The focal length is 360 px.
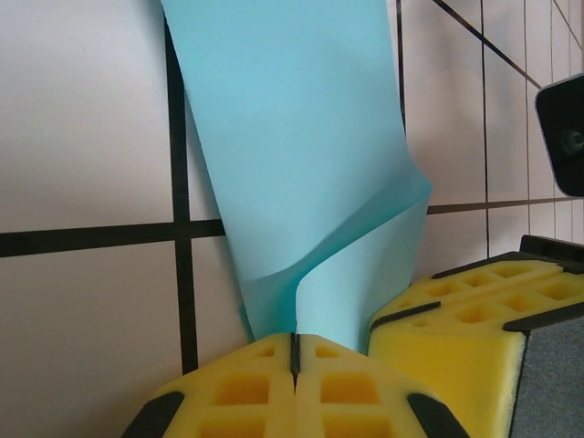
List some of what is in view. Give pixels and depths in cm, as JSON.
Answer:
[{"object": "paper", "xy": [292, 137], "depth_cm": 10.3}]

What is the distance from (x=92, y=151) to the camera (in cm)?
6.7

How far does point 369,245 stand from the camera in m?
0.12

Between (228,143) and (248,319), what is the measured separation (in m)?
0.04

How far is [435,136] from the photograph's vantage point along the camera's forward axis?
169 mm

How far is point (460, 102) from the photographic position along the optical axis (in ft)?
0.62

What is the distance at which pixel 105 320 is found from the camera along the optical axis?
0.226 ft

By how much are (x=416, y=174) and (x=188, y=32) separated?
0.10m

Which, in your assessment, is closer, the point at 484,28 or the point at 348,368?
the point at 348,368

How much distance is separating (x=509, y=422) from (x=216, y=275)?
0.258 feet

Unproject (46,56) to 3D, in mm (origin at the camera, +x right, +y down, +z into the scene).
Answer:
(-42, -29, 62)

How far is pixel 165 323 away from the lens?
0.08 meters

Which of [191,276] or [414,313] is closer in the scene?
[191,276]

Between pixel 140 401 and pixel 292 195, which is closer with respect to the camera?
pixel 140 401

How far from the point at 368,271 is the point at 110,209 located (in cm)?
7.7

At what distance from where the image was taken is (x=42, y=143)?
0.06 meters

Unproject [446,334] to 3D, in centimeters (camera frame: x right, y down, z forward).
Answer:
(4.0, 2.9, 9.3)

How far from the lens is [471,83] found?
202mm
